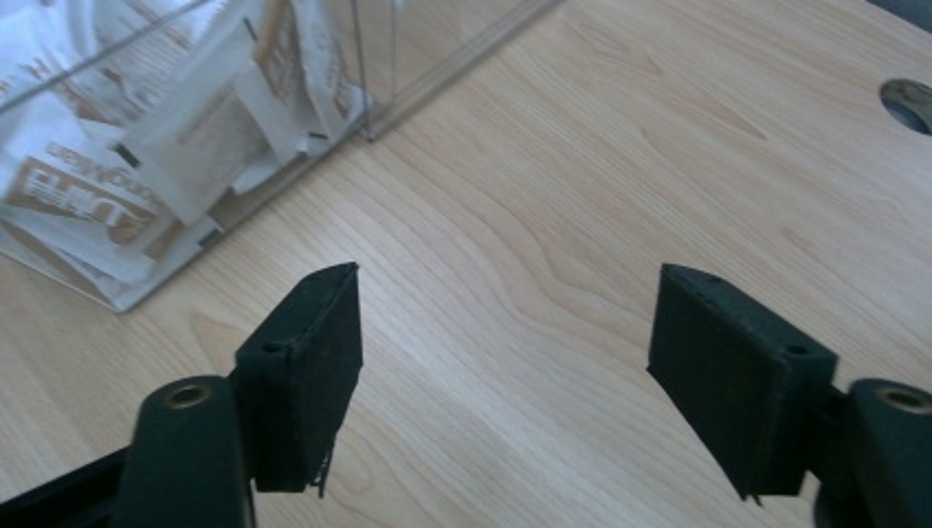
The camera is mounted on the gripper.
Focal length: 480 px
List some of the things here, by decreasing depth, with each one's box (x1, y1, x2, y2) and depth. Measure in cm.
white paper packet: [290, 0, 363, 143]; 21.8 cm
white paper packet: [235, 0, 328, 165]; 18.4 cm
white paper packet: [119, 0, 268, 224]; 17.2 cm
white paper packet: [42, 0, 226, 128]; 17.0 cm
white paper packet: [0, 92, 176, 284]; 15.3 cm
clear acrylic box: [0, 0, 558, 312]; 15.2 cm

